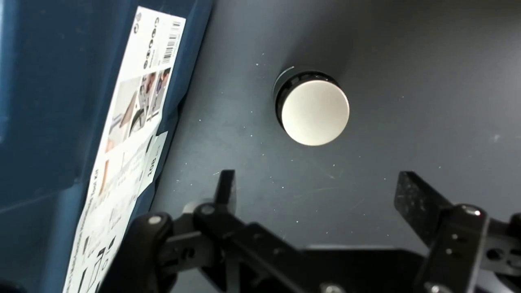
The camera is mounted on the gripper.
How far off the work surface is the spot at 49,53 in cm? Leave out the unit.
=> 24.9
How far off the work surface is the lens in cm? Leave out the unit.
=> 35.3
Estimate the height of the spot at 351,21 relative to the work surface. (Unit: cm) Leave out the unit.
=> 0.0
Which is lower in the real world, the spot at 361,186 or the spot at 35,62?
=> spot at 361,186
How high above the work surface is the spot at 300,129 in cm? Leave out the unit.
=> 11.8
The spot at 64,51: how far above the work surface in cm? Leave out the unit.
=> 24.2
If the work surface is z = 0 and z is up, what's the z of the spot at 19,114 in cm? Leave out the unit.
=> 25.8
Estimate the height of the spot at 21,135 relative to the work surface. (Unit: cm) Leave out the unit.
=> 25.5
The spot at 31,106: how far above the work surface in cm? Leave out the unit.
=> 25.3
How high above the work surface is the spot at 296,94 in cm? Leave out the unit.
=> 11.7
